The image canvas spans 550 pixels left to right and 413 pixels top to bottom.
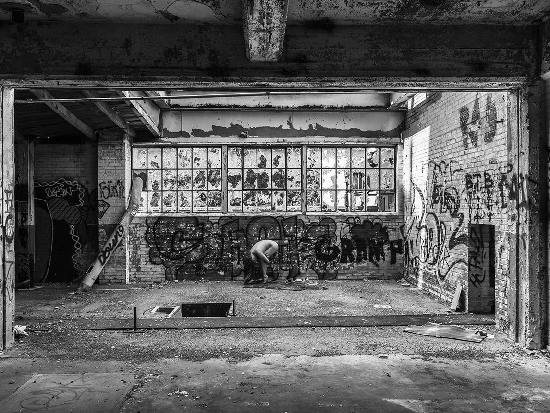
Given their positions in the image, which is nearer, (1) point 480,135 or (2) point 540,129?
(2) point 540,129

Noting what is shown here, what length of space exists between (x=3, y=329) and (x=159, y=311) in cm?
280

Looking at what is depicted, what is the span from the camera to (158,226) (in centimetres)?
1086

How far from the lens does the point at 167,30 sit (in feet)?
17.0

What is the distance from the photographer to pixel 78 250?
10.8 meters

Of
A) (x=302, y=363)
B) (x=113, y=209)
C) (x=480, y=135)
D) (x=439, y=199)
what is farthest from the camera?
(x=113, y=209)

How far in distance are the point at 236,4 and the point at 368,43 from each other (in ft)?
5.42

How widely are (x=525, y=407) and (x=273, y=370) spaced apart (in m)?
2.41

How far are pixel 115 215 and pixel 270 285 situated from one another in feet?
13.4

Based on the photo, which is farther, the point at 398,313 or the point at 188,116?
the point at 188,116

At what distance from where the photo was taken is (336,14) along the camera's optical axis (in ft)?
16.1

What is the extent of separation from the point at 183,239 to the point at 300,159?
139 inches

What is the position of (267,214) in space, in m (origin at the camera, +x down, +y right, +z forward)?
(0.20, -0.19, 10.99)

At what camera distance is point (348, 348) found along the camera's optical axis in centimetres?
559

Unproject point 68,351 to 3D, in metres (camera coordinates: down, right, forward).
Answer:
(1.79, -2.55, 5.51)

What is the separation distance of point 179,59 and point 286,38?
1291mm

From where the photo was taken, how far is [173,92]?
10.4 metres

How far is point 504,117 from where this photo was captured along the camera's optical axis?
6.43 metres

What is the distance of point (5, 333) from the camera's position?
17.9ft

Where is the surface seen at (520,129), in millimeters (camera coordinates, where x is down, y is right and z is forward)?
(-950, 3029, 5403)

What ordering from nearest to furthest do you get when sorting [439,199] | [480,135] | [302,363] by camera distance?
[302,363], [480,135], [439,199]

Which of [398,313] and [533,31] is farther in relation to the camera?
[398,313]

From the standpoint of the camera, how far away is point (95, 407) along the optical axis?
391 centimetres
